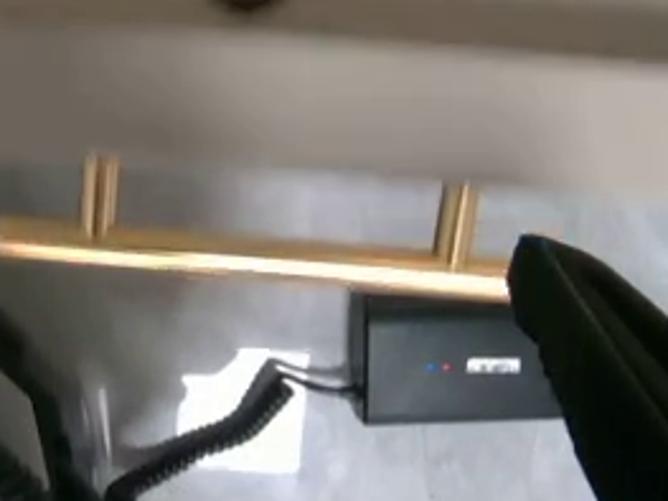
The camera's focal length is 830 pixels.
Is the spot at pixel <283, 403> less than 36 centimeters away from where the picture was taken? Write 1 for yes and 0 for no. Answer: 0
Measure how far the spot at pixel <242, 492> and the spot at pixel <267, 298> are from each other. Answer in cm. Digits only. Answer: 19.1
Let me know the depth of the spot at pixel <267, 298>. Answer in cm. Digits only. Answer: 71.1
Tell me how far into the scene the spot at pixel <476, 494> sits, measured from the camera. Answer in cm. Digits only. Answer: 80.6
